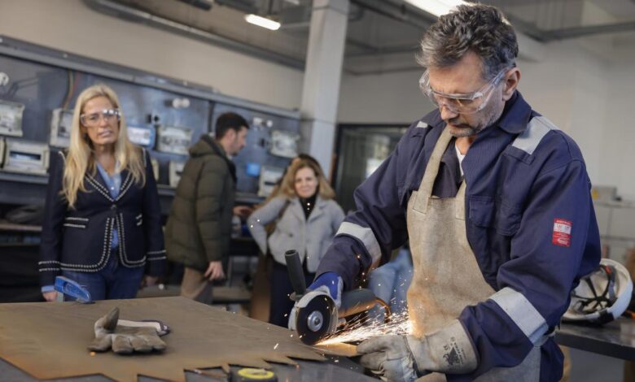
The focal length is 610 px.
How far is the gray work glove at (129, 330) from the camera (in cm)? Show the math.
Opposite edges: (94, 324), (166, 334)
Real span: about 18.6 cm
Span in pixels = sqrt((166 - 94)^2 + (334 - 324)^2) = 73 px
Distance from the camera = focal length * real span / span in pixels = 610 * 18.6 / 73 = 155.4 cm
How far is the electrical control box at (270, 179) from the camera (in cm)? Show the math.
Opposite edges: (273, 166), (267, 197)
Real span: about 34.7 cm
Span in pixels = sqrt((273 - 267)^2 + (197 - 166)^2) = 32 px
Distance from the camera = focal length * real span / span in pixels = 610 * 34.7 / 32 = 661.5 cm
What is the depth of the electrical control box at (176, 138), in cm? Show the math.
Opposite edges: (156, 140), (191, 140)
Real span: about 33.9 cm
Span in pixels = 191 - 156 = 35 px
Distance from the camera = focal length * real span / span in pixels = 610 * 33.9 / 35 = 590.8 cm
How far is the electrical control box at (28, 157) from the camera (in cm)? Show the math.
Opposite edges: (4, 154), (49, 159)
Real span: about 35.8 cm
Span in pixels = sqrt((49 - 4)^2 + (159 - 154)^2) = 45 px
Distance from the camera = focal length * real span / span in pixels = 610 * 35.8 / 45 = 485.3 cm
